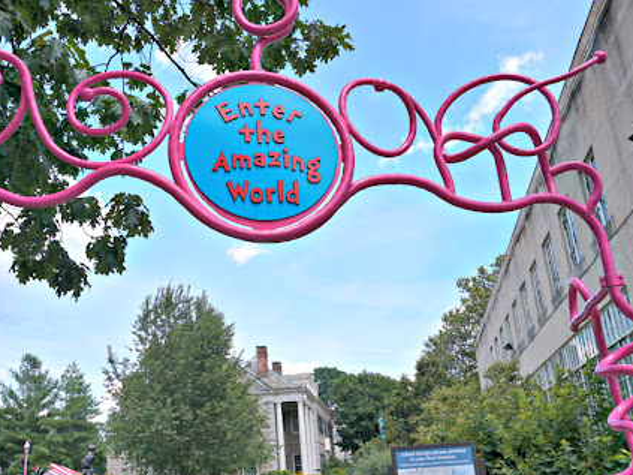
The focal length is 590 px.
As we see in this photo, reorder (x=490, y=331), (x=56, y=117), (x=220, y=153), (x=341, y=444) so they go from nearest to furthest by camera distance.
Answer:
1. (x=220, y=153)
2. (x=56, y=117)
3. (x=490, y=331)
4. (x=341, y=444)

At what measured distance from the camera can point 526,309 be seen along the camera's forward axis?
22.4 metres

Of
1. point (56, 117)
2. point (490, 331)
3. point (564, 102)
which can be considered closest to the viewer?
point (56, 117)

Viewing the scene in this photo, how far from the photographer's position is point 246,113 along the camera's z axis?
282 cm

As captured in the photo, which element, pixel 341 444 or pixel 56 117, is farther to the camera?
pixel 341 444

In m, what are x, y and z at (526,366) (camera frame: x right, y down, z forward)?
(7.85, 4.87, 22.65)

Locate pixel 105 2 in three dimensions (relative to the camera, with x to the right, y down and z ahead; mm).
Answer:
(-2035, -2259, 5605)

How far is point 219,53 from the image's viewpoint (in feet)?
18.6

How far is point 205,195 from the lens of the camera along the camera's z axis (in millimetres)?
2675

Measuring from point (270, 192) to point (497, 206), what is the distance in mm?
1132

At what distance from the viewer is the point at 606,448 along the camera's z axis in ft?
22.9

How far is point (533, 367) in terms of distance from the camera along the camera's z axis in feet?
69.7

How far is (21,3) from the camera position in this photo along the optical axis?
501 cm

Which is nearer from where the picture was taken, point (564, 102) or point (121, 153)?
point (121, 153)

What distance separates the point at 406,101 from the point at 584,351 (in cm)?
1385

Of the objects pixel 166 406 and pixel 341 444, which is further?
pixel 341 444

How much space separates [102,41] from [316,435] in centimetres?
4729

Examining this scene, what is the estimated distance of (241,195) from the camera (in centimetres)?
270

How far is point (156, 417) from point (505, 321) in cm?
1603

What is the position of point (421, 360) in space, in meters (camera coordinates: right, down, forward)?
(8.05, 9.54, 45.98)

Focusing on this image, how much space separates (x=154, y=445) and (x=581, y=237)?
1600cm

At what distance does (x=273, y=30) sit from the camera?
308 centimetres

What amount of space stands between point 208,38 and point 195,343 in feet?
62.4
